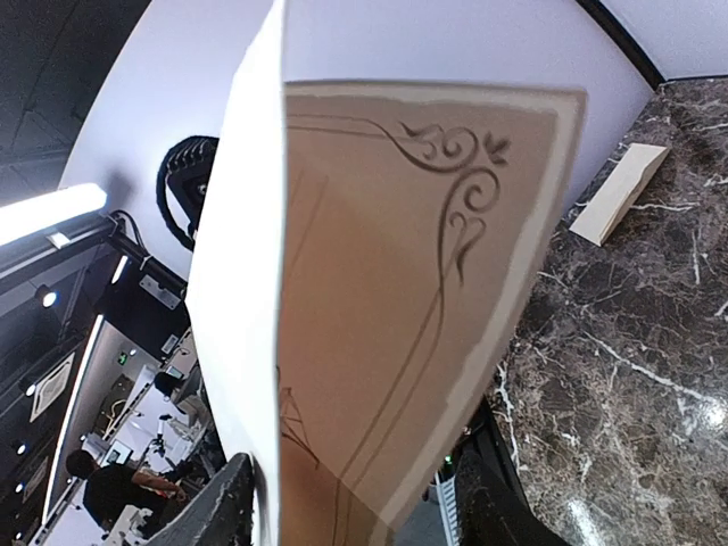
Between pixel column 652, row 104 and pixel column 44, row 441, the one that comes first in depth is pixel column 652, row 104.
Pixel column 576, row 59 sits 618 mm from the camera.
As for pixel column 383, row 24 and pixel column 513, row 433, the farther away is pixel column 383, row 24.
